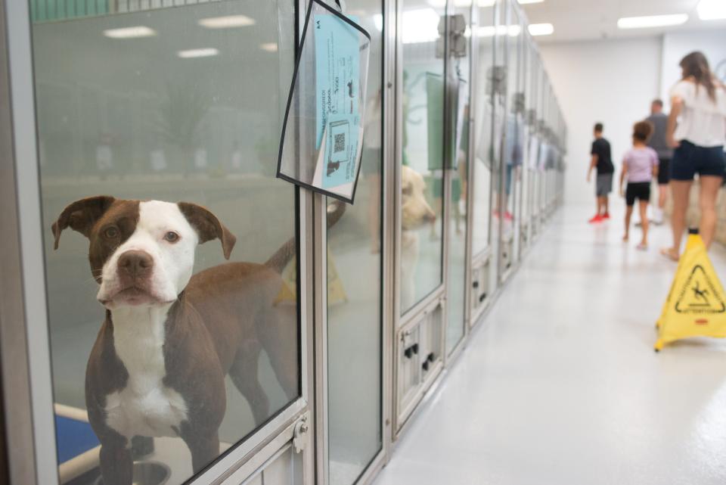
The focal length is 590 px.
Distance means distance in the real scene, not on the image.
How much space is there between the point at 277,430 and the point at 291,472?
148 millimetres

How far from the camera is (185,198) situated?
2.80ft

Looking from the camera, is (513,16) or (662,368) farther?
(513,16)

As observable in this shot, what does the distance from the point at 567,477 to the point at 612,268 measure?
3.71 m

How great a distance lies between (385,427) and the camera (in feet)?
5.55

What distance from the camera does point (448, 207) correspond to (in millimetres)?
2449

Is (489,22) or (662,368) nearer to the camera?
(662,368)

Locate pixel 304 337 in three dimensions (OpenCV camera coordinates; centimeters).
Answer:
(-12, 19, 120)

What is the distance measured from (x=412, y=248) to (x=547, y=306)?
6.32 feet

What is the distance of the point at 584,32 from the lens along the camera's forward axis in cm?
1233

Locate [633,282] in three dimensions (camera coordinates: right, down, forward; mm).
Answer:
(1993, 295, 4363)

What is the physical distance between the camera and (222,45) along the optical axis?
3.01 ft

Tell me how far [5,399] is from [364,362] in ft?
3.47

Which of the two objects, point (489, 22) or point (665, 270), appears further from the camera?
point (665, 270)

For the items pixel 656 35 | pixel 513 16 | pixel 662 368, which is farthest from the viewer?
pixel 656 35

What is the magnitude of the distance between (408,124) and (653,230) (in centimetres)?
718

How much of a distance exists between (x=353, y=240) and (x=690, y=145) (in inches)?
159

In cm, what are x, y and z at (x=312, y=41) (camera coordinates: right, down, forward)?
(-10, -38, 114)

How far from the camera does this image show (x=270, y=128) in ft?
3.44

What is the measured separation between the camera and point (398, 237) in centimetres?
173

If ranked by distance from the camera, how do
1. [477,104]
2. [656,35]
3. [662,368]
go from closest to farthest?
[662,368] < [477,104] < [656,35]

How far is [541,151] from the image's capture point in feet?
21.9

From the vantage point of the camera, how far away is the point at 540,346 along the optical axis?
2857 millimetres
